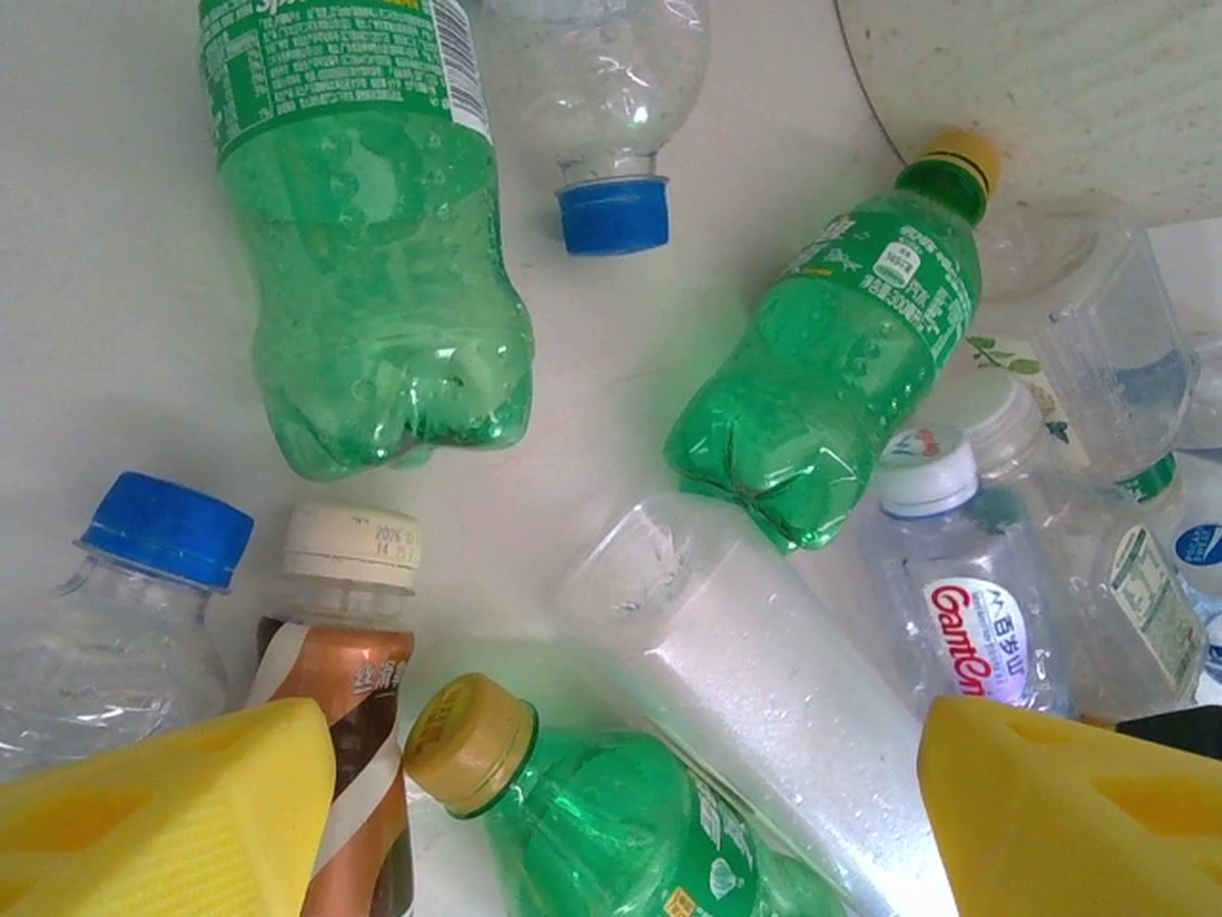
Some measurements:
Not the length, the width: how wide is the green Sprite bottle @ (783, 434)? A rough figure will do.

5 centimetres

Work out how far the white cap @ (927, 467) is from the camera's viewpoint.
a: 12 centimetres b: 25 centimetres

b: 25 centimetres

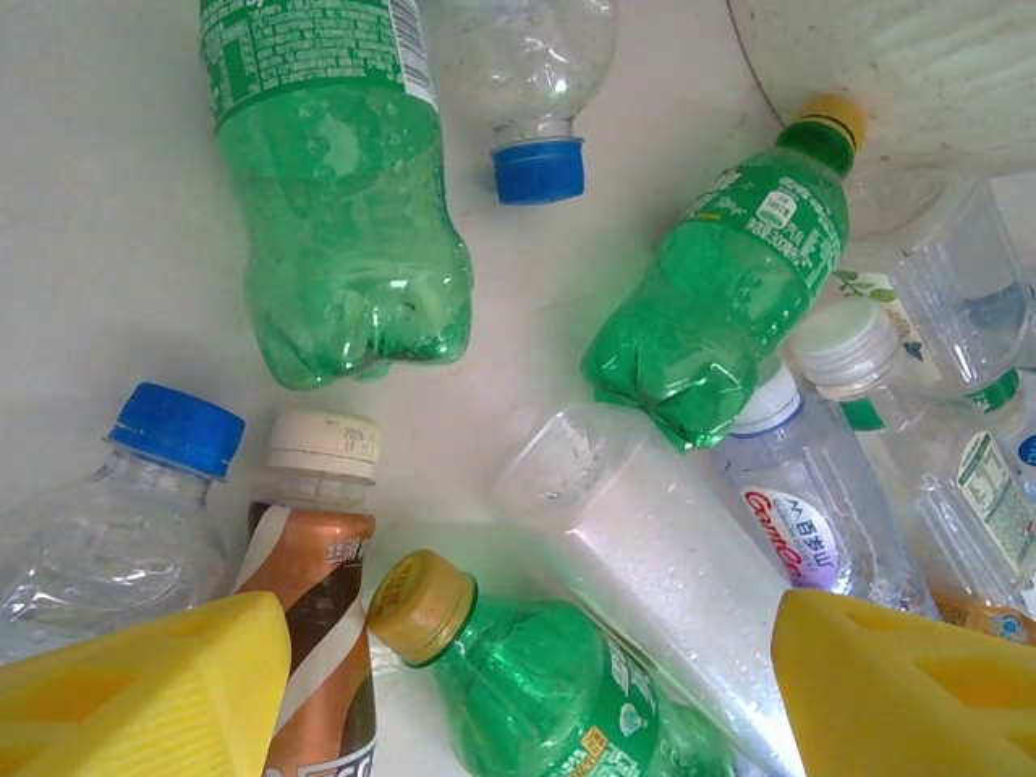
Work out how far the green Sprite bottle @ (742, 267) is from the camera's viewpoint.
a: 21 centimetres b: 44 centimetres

a: 21 centimetres

